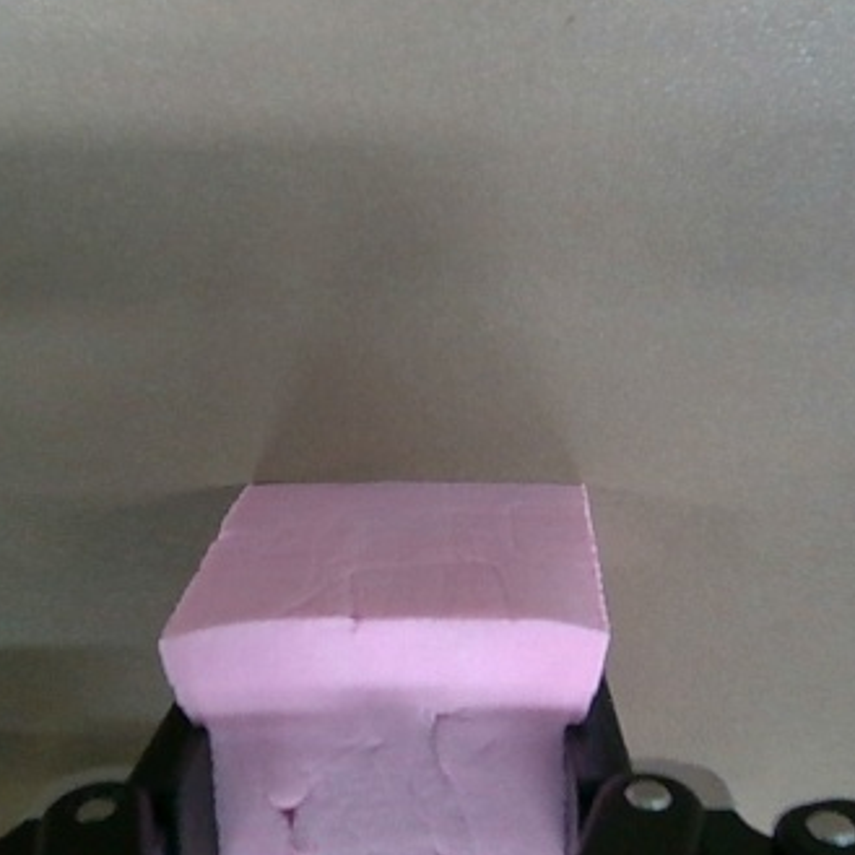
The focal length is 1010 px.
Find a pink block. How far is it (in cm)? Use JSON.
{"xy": [385, 650], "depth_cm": 13.2}
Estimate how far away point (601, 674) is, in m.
0.139
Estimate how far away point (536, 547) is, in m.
0.156
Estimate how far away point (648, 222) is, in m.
0.172
